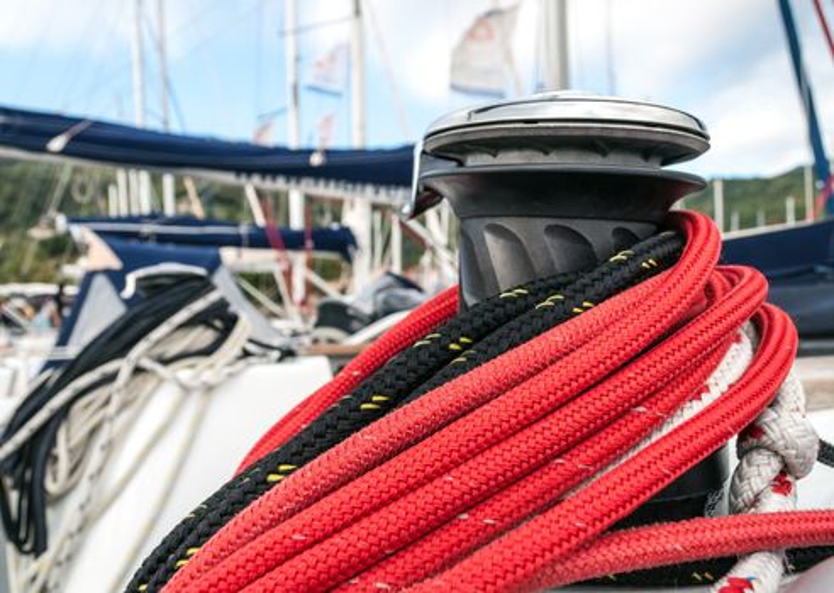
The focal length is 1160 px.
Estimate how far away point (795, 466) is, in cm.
47.8
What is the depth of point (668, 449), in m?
0.452
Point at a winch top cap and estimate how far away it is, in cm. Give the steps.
Pixel: (568, 112)
Edges: (433, 122), (704, 126)
Apparent size = √((704 - 433)² + (126 - 122)²) = 271 px
Physical size ≈ 11.1 cm
Depth = focal length · physical size / apparent size = 1160 · 11.1 / 271 = 47.5 cm
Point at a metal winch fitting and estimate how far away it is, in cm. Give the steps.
Pixel: (561, 205)
Edges: (504, 104), (721, 490)
Apparent size = √((721 - 504)² + (490 - 104)²) = 443 px
Physical size ≈ 18.8 cm
Depth = focal length · physical size / apparent size = 1160 · 18.8 / 443 = 49.2 cm
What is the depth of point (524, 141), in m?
0.483
